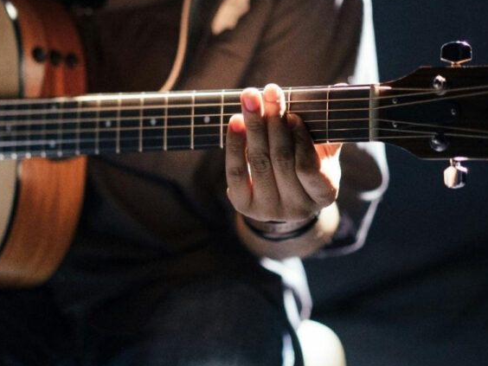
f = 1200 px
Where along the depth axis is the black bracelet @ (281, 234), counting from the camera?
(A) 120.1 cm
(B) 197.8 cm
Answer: A
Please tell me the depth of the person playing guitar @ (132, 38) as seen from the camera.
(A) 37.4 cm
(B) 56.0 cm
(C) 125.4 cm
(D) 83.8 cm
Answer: C
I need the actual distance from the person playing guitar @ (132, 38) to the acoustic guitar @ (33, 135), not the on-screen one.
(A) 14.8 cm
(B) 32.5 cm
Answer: A
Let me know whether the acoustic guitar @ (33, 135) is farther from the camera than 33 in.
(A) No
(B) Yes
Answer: B
